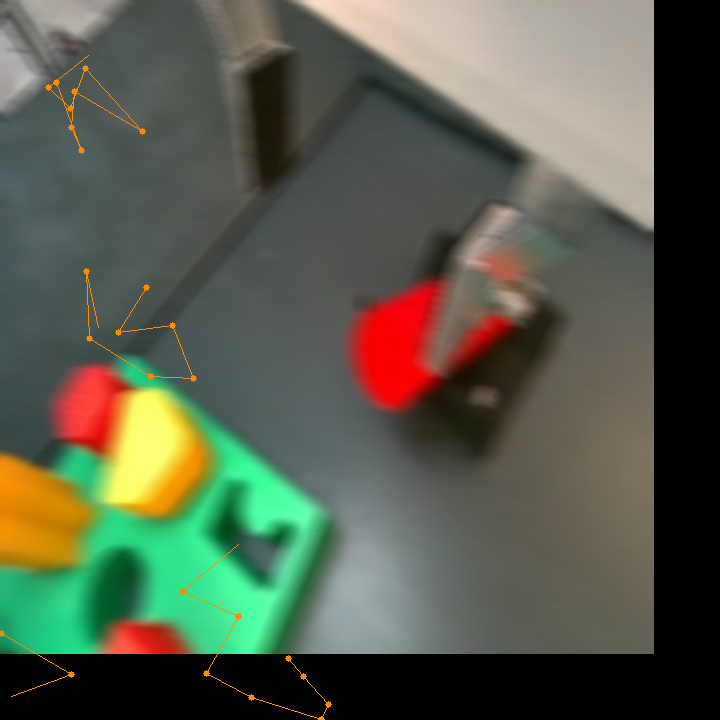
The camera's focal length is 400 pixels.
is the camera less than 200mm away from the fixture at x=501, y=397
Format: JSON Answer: {"value": false}
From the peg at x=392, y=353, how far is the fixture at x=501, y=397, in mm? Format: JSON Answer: {"value_mm": 141}
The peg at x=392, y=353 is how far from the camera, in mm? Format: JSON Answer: {"value_mm": 247}
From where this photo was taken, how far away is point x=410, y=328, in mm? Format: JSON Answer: {"value_mm": 239}
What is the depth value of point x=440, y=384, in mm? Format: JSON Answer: {"value_mm": 301}
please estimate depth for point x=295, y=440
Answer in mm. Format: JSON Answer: {"value_mm": 368}
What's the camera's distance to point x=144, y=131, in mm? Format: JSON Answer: {"value_mm": 431}
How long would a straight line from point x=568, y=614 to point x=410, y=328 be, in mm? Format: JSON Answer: {"value_mm": 193}
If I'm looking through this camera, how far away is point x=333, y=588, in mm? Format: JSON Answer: {"value_mm": 315}
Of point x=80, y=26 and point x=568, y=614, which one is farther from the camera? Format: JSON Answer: {"value": "point x=80, y=26"}
